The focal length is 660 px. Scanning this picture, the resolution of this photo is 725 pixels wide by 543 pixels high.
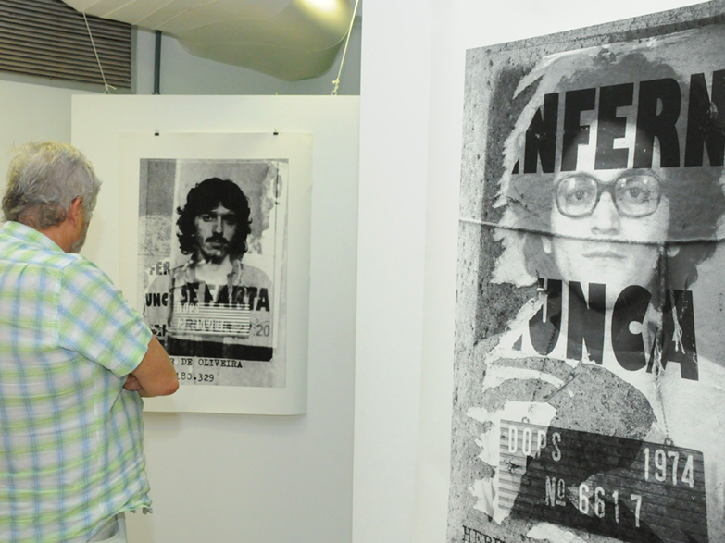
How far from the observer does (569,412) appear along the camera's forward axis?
96 centimetres

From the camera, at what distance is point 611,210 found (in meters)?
0.91

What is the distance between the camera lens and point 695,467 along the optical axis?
844mm

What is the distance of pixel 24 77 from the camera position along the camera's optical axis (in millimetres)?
3149

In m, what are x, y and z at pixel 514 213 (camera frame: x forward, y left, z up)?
(1.02, -0.23, 0.09)

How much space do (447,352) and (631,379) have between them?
0.32 m

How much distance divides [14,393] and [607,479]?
1.27 meters

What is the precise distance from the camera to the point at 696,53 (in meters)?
0.84

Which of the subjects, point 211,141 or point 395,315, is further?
point 211,141

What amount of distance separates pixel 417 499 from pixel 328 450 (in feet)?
5.41

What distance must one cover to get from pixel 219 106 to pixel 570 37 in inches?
77.0

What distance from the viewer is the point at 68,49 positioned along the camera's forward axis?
318cm

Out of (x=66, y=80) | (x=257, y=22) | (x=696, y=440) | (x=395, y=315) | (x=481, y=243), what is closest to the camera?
(x=696, y=440)

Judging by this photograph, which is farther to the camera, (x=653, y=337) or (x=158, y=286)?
(x=158, y=286)

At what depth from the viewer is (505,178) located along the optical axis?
103cm

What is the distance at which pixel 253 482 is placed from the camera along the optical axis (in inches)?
109

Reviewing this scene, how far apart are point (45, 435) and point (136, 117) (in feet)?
5.06

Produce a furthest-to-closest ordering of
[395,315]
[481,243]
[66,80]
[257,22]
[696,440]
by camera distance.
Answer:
[66,80], [257,22], [395,315], [481,243], [696,440]

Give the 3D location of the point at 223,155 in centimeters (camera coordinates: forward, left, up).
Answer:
(264, 56, 47)

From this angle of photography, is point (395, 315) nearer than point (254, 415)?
Yes

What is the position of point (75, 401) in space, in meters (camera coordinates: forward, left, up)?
(1.52, 0.68, -0.31)

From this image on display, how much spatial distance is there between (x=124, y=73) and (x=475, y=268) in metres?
2.89

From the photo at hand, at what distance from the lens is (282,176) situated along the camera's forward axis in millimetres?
2642
